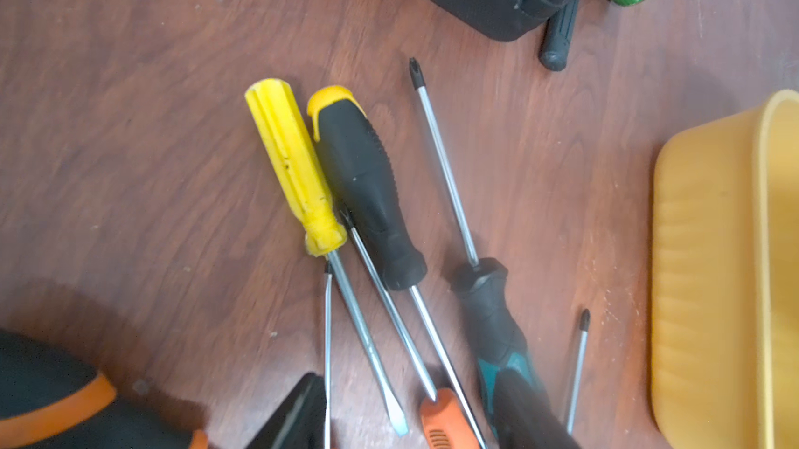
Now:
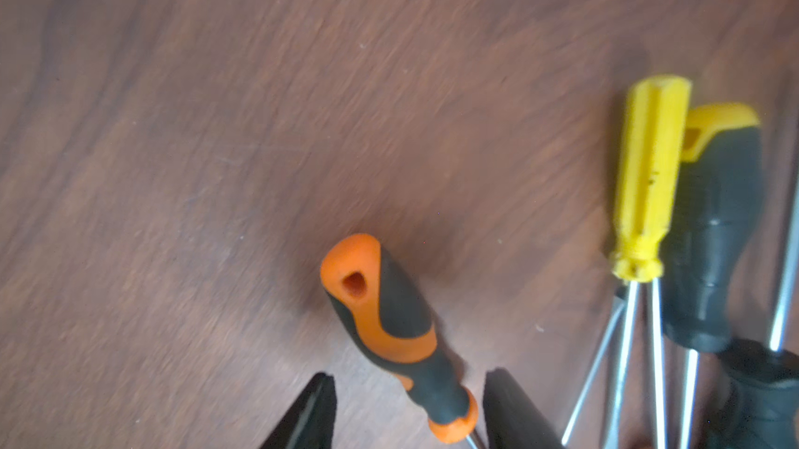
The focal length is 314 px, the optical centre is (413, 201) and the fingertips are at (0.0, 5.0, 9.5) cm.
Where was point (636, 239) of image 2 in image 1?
[306, 217]
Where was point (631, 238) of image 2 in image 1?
[304, 218]
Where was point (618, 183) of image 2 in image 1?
[279, 176]
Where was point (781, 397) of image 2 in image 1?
[485, 295]
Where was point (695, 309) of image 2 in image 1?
[388, 255]
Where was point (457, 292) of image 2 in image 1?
[156, 338]
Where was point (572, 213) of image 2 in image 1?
[259, 217]
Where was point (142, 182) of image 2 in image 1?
out of view
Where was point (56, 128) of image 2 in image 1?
out of view
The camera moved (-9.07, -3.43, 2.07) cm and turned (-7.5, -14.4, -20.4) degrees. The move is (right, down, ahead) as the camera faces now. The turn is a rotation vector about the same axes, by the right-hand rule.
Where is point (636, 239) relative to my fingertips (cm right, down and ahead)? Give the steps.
Same point in image 1: (306, 217)
Lens distortion: small
Corrected for the turn = (306, 217) rotated by (7.5, 14.4, 20.4) degrees = (395, 154)
Disparity in x = 395 - 636 = -241 px
Pixels from centre = 395 - 413 = -18 px
Depth = (focal length * move right - pixels from centre * move ahead) / disparity = (314 * (-9.07) - (-18) * 2.07) / (-241) = (-2847.98 - (-37.26)) / (-241) = -2810.72 / (-241) = 11.7 cm
Right of the camera = (x - centre x) * depth / focal length = (636 - 413) * 11.7 / 314 = 8.3 cm
Down from the camera = (y - centre y) * depth / focal length = (239 - 201) * 11.7 / 314 = 1.4 cm
From the fingertips = (right, down, depth) - fingertips = (8.3, 1.4, 11.7) - (0.0, 5.0, 9.5) = (8.3, -3.6, 2.2) cm
Between the fingers? no
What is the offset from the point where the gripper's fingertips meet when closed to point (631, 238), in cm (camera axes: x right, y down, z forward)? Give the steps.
Same point in image 1: (304, 218)
Lens distortion: small
Corrected for the turn = (304, 218) rotated by (7.5, 14.4, 20.4) degrees = (393, 154)
Disparity in x = 393 - 631 = -238 px
Pixels from centre = 393 - 413 = -20 px
Depth = (focal length * move right - pixels from centre * move ahead) / disparity = (314 * (-9.07) - (-20) * 2.07) / (-238) = (-2847.98 - (-41.4)) / (-238) = -2806.58 / (-238) = 11.8 cm
Right of the camera = (x - centre x) * depth / focal length = (631 - 413) * 11.8 / 314 = 8.2 cm
Down from the camera = (y - centre y) * depth / focal length = (238 - 201) * 11.8 / 314 = 1.4 cm
From the fingertips = (right, down, depth) - fingertips = (8.2, 1.4, 11.8) - (0.0, 5.0, 9.5) = (8.2, -3.6, 2.3) cm
Between the fingers? no
